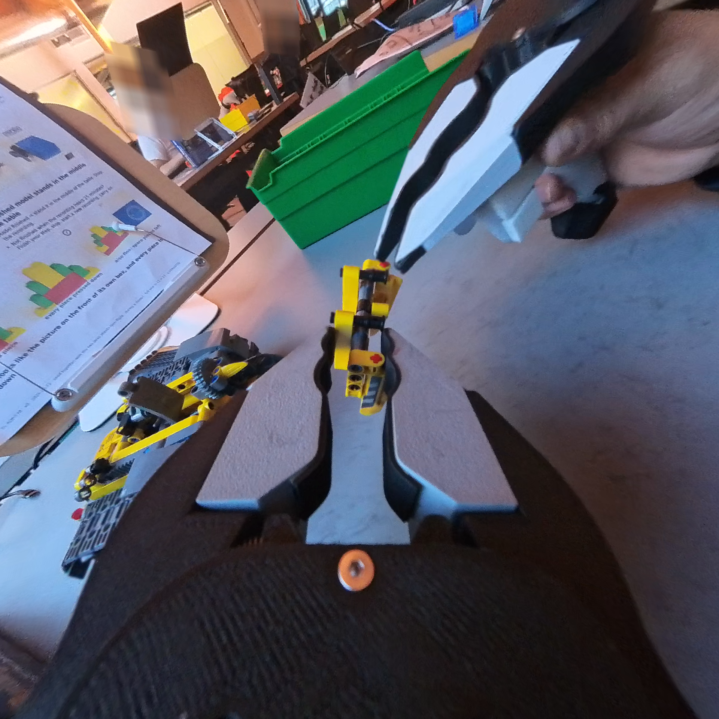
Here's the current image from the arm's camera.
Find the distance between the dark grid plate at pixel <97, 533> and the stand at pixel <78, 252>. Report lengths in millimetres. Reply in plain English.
The distance separating the dark grid plate at pixel <97, 533> and the stand at pixel <78, 252> is roughly 291mm.
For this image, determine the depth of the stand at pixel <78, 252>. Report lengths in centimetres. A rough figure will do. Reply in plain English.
The distance from the camera to the stand at pixel <78, 252> is 32cm.
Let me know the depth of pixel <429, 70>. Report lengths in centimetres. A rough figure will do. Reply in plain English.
Seen from the camera, pixel <429, 70> lies at a depth of 51cm.
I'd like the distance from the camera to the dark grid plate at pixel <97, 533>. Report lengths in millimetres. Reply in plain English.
The dark grid plate at pixel <97, 533> lies at roughly 180mm from the camera.
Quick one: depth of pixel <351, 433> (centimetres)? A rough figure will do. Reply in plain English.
The z-distance from the camera to pixel <351, 433> is 21cm.
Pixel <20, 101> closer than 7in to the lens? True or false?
false
